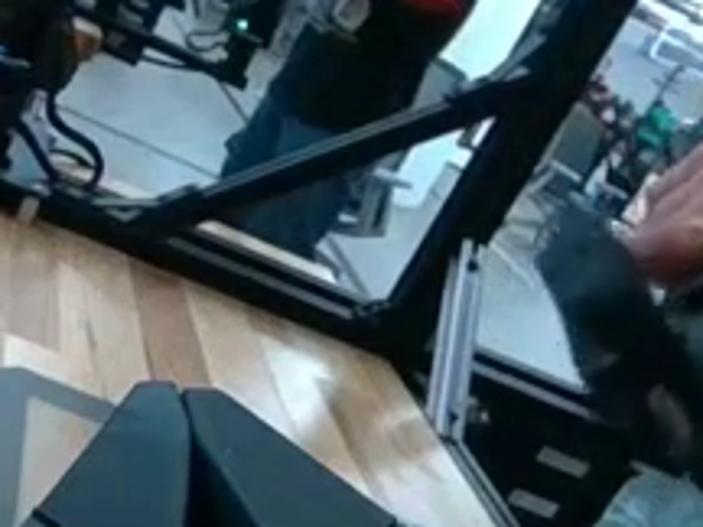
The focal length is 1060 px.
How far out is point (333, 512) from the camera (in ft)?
0.253

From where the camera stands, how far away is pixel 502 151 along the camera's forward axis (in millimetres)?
858

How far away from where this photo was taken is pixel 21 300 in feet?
2.007

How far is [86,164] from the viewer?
2.703 feet

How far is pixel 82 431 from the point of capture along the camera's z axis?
0.508 metres

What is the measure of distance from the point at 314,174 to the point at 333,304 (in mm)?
121

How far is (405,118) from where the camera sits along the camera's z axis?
838mm

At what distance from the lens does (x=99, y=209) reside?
78.5 cm

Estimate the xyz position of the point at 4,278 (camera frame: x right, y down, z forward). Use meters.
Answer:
(-0.214, 0.009, 0.630)

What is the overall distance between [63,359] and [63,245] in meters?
0.183

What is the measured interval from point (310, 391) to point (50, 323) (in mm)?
196

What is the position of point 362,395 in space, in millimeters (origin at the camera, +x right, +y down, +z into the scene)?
(5, 95, 782)

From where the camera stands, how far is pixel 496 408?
3.130ft

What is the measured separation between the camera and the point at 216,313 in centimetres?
77.1

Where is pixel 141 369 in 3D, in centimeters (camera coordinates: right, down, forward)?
(-12.4, 6.3, 61.7)

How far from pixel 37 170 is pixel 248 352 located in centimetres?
21.3
